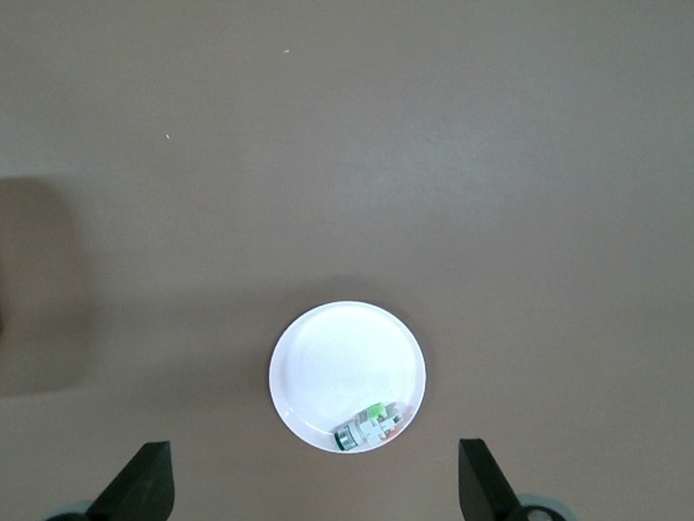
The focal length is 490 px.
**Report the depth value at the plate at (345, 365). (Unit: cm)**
58.3 cm

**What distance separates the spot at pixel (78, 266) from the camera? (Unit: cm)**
57.3 cm

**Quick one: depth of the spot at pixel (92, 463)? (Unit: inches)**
23.3 in

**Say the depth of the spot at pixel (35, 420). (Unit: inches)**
23.1 in

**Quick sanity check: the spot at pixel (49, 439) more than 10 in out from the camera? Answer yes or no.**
yes

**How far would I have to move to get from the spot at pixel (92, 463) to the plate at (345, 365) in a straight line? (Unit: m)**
0.337 m

